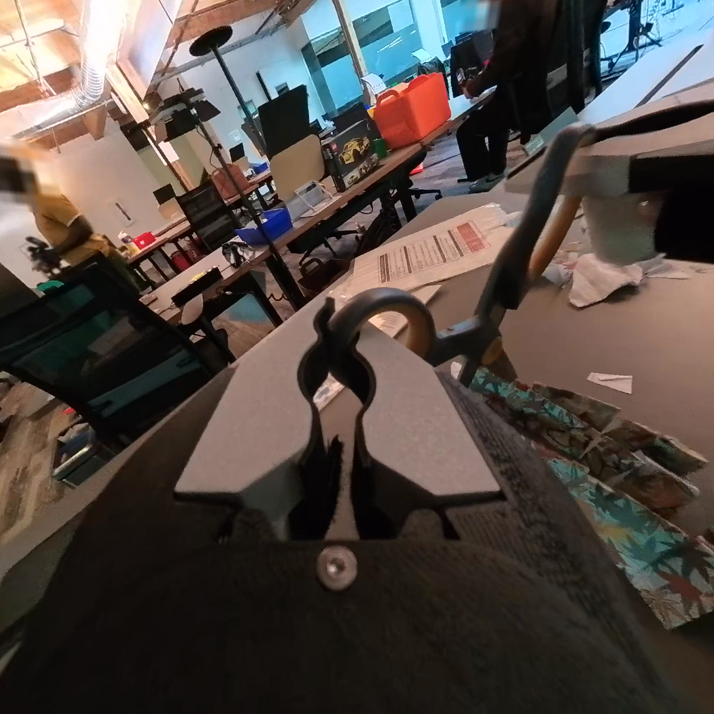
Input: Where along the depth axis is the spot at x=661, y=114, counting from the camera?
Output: Looking through the camera, the spot at x=661, y=114 is about 14.5 centimeters away.
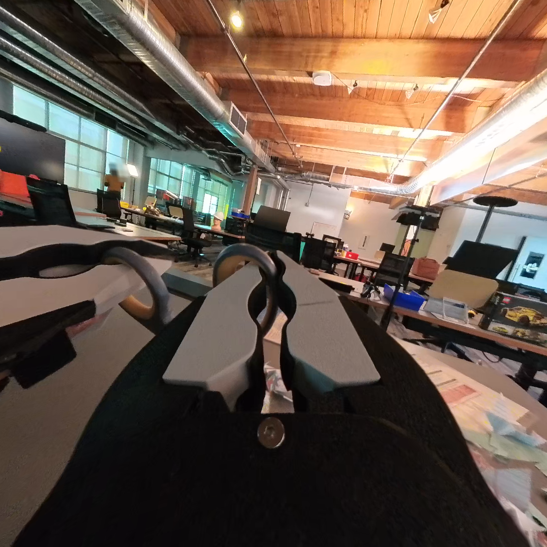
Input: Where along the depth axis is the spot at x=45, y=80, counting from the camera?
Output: Looking through the camera, the spot at x=45, y=80 is about 486.1 centimeters away.
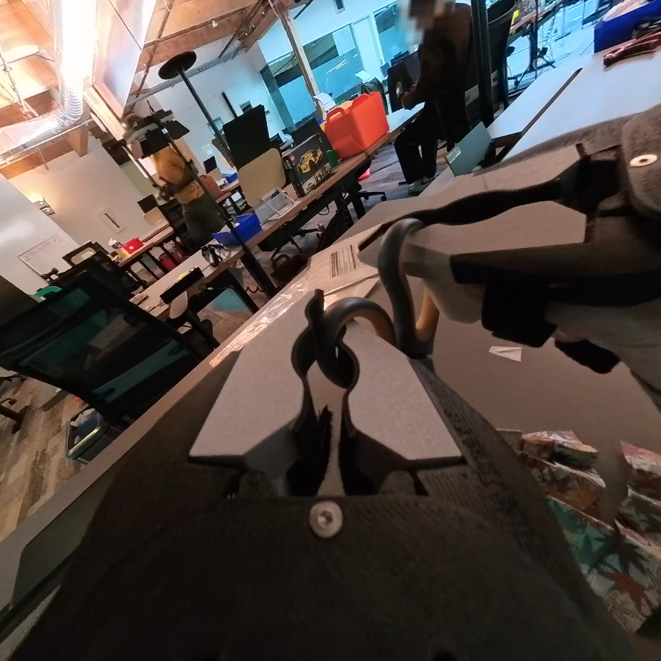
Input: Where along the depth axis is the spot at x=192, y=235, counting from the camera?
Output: Looking through the camera, the spot at x=192, y=235 is about 242.0 centimeters away.
